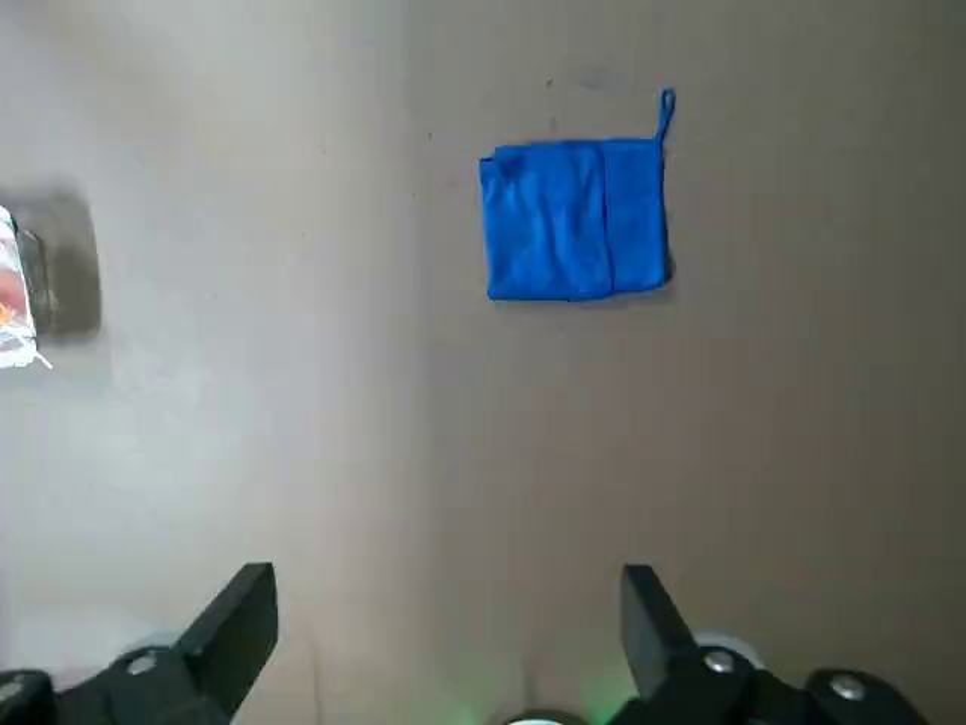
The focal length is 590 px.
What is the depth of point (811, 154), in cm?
54.5
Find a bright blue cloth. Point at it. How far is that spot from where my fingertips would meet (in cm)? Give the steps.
Where the fingertips would meet: pixel (452, 570), depth ≈ 15.6 cm
Bright blue cloth: pixel (571, 207), depth ≈ 55.2 cm
Forward = object depth - fingertip depth = 55.2 - 15.6 = 39.6 cm
Right of the fingertips ≈ 9.0 cm
Down from the fingertips ≈ -20.3 cm
Distance = √(forward² + right² + down²) = √(39.6² + 9.0² + (-20.3)²) = 45.4 cm
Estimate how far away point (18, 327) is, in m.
0.555
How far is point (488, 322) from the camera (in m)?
0.581
